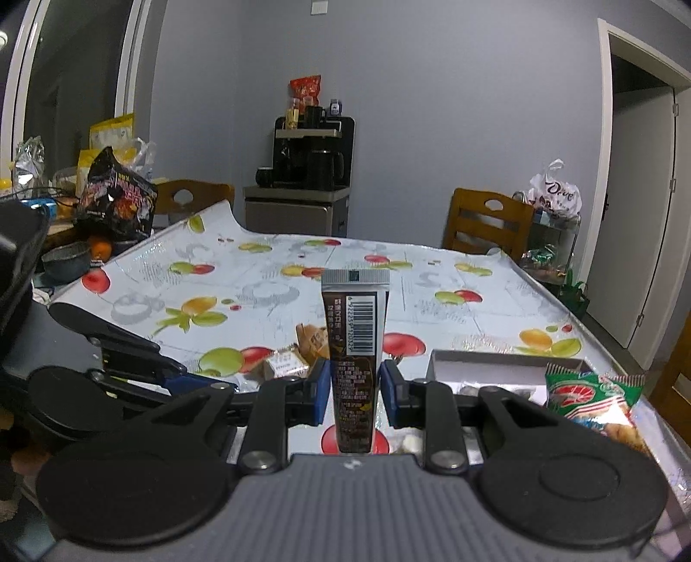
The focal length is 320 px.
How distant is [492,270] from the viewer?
0.692 meters

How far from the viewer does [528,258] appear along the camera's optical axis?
1.312 meters

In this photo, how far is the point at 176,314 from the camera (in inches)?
16.44

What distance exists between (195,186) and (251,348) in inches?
29.11

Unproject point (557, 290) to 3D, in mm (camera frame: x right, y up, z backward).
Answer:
(1038, -4, -1387)

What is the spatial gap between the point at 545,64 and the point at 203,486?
1884 millimetres

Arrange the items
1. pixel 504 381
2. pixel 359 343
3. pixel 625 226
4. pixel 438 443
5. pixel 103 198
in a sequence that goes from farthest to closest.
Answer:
pixel 625 226 > pixel 103 198 > pixel 504 381 > pixel 359 343 > pixel 438 443

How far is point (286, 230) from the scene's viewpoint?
132.1cm

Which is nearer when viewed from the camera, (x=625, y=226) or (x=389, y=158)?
(x=389, y=158)

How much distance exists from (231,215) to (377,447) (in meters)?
0.770

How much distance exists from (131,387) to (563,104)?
1.860 metres

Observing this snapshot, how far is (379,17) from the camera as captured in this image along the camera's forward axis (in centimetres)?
121.2

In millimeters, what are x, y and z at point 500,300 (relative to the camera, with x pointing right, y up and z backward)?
(270, -19, -541)

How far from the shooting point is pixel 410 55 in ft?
4.154

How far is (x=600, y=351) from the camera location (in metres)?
0.328

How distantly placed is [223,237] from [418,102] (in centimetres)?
116.8

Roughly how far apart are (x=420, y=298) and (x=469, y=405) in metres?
0.453

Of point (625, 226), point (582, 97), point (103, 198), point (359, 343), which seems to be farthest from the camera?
point (625, 226)

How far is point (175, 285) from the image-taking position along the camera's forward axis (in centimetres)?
50.4

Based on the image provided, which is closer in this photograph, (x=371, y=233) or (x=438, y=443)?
(x=438, y=443)

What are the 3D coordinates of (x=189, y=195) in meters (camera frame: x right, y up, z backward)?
(-0.521, 0.303, -0.909)

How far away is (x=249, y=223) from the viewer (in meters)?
1.326

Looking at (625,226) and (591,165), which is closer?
(591,165)
